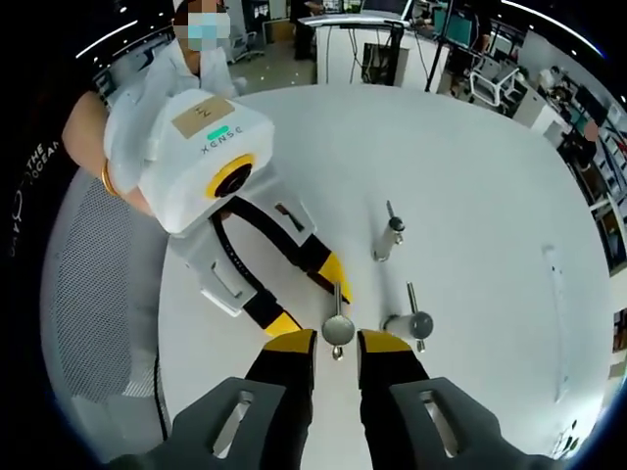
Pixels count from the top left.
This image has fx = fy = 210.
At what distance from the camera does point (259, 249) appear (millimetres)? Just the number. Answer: 210
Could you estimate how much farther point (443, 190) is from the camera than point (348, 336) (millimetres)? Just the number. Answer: 126
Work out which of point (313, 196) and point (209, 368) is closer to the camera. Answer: point (209, 368)
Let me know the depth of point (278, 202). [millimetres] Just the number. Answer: 142
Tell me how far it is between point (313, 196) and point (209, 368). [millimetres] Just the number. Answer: 223
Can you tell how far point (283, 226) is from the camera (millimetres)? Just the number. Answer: 143
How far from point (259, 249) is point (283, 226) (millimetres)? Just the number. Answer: 80
